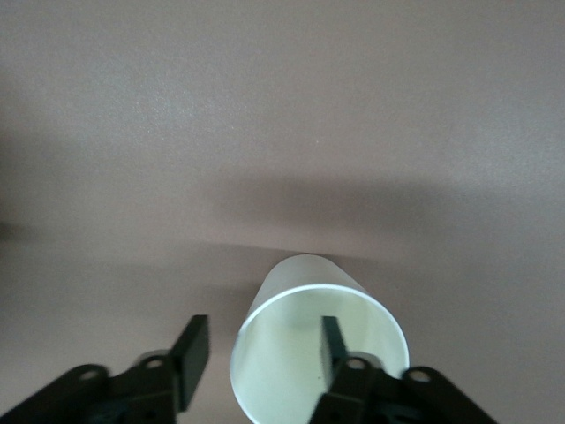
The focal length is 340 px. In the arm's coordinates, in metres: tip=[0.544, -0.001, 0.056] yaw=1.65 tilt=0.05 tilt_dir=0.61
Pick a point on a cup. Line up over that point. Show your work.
Cup: at (275, 367)
Where the gripper would land: (267, 297)
Gap right in the picture: about 0.005 m
Gap up in the picture: about -0.025 m
Picture right, in the arm's axes = (cos(yaw), sin(yaw)) = (cos(1.65), sin(1.65)) = (-0.079, 0.997)
Picture up, in the arm's axes = (-sin(yaw), cos(yaw)) = (-0.997, -0.079)
Move = gap right * picture right + gap up * picture up = 0.005 * (-0.079, 0.997) + (-0.025) * (-0.997, -0.079) = (0.025, 0.007) m
New position = tip + move = (0.544, -0.001) + (0.025, 0.007) = (0.569, 0.006) m
Distance to move = sqrt(0.025^2 + 0.007^2) = 0.026 m
Lined up before the move (within 0.02 m)? 0.026 >= 0.02, so no
